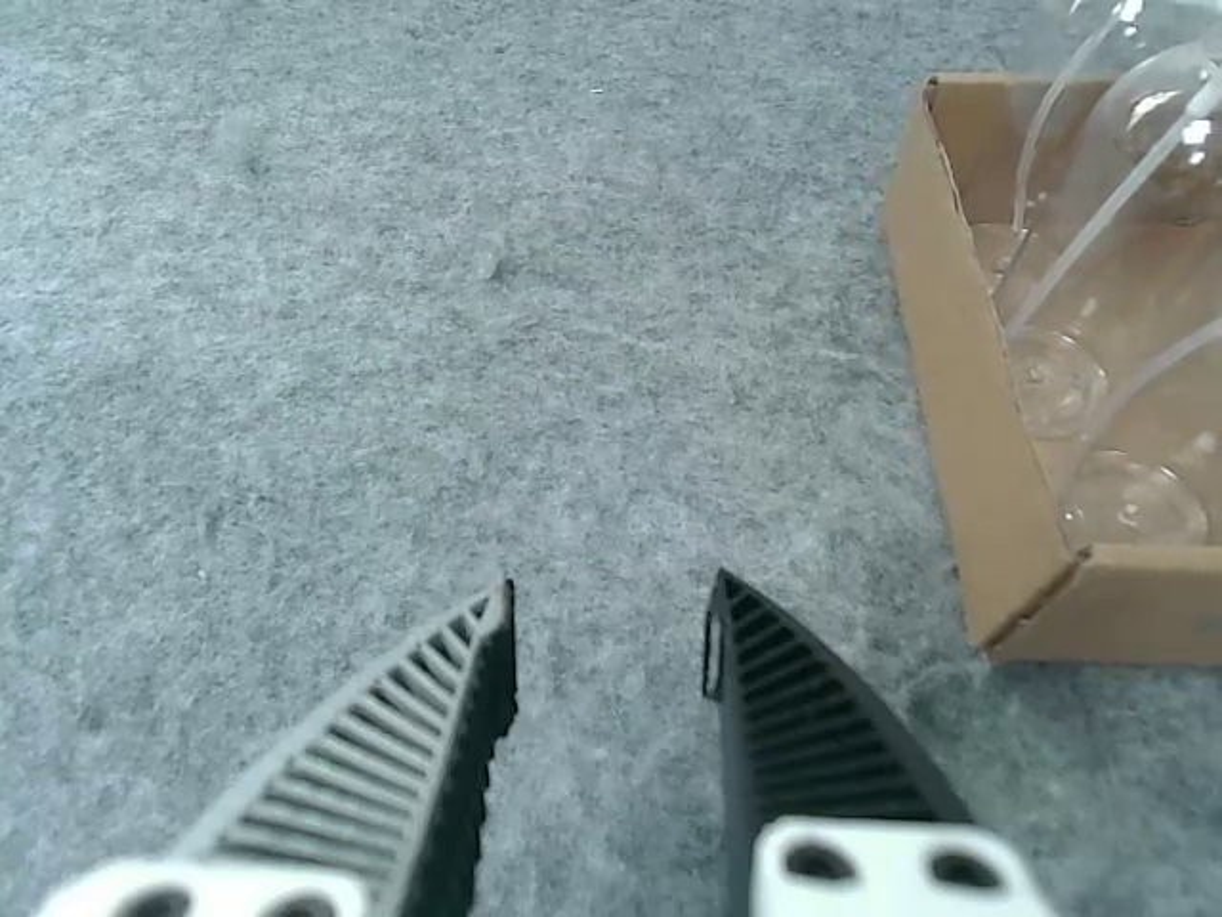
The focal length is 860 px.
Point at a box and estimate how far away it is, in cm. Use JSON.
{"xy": [963, 421], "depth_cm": 21.2}
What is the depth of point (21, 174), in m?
0.310
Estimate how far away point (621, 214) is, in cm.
29.1
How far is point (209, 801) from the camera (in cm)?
19.3
